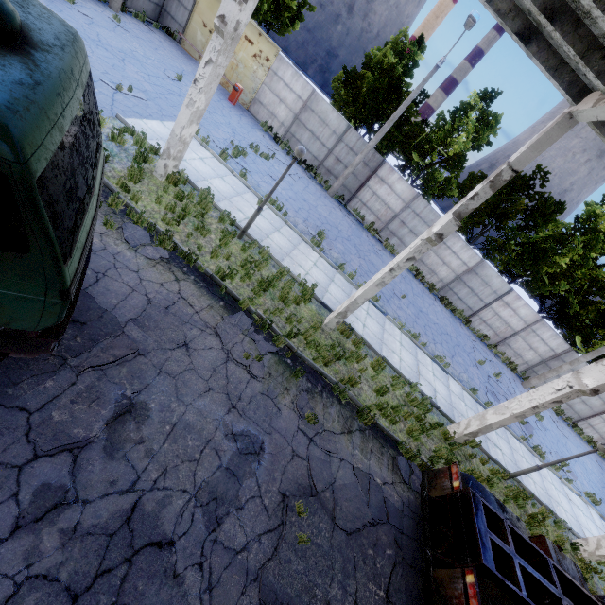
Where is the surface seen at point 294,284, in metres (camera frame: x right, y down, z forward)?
(-0.26, -0.60, 9.88)

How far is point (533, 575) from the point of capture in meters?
6.07

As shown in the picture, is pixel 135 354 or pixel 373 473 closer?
pixel 135 354

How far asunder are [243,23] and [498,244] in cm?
2136

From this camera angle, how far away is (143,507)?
13.8 feet

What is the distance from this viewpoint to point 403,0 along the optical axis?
216ft

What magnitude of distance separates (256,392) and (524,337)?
2255 centimetres

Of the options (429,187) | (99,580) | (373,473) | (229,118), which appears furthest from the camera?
(429,187)

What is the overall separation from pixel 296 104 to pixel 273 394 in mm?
19087

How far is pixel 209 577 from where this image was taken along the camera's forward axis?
420 centimetres

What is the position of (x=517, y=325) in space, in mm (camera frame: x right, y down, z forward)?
(15185, 1635, 21359)

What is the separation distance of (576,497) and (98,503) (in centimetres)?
2049

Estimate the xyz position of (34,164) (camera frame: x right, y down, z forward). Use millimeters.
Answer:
(-2040, -1047, 2303)

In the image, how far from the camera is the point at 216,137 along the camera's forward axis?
13945 millimetres

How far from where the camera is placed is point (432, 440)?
986cm

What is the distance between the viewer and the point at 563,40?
4949mm

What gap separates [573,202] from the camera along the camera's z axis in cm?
7156

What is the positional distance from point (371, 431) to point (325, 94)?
79.9 meters

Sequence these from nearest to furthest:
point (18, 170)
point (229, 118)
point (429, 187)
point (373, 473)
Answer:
point (18, 170), point (373, 473), point (229, 118), point (429, 187)

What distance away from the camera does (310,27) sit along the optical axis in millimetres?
65938

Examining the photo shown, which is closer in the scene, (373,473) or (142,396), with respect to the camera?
(142,396)

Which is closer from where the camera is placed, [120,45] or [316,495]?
[316,495]

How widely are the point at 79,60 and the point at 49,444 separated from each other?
4705 millimetres
